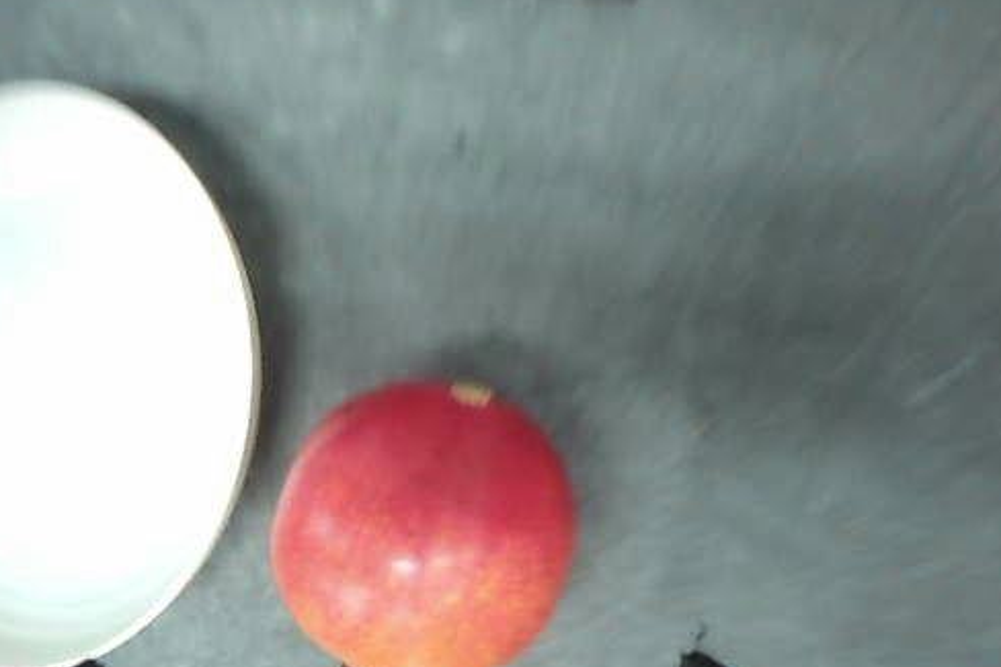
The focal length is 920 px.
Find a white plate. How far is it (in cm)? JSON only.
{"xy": [35, 339], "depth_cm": 35.1}
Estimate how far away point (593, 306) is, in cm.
26.7
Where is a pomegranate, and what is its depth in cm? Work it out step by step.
Position in the image: (423, 538)
Edge pixels: (276, 570), (570, 497)
Apparent size = √((570 − 276)² + (570 − 497)²) = 303 px
Physical size ≈ 7.6 cm
Distance = focal length × physical size ÷ apparent size = 920 × 7.6 ÷ 303 = 23.1 cm
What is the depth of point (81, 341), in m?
0.342
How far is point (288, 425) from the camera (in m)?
0.308
